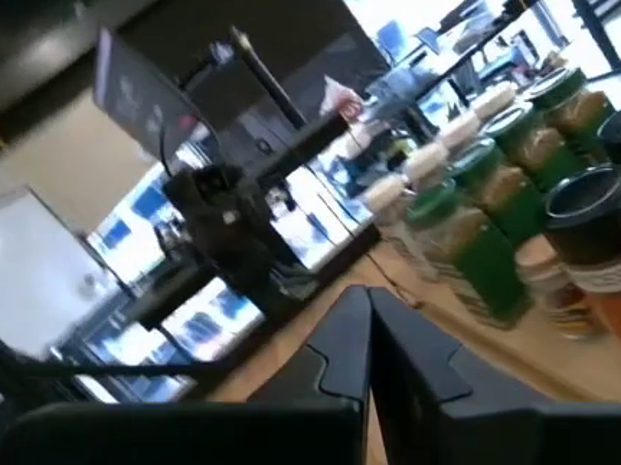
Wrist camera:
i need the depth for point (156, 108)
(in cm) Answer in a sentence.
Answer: Point (156, 108) sits 122.5 cm from the camera.
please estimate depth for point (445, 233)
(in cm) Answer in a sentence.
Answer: Measured from the camera, point (445, 233) is 31.2 cm away.
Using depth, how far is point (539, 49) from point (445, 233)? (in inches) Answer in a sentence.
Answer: From point (539, 49) to point (445, 233) it is 148.2 in.
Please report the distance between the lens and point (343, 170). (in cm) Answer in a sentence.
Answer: From where the picture was taken, point (343, 170) is about 314.5 cm away.
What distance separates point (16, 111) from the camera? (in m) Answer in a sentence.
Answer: Seen from the camera, point (16, 111) lies at a depth of 3.016 m.
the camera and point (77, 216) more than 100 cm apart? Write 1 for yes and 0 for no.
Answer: 1
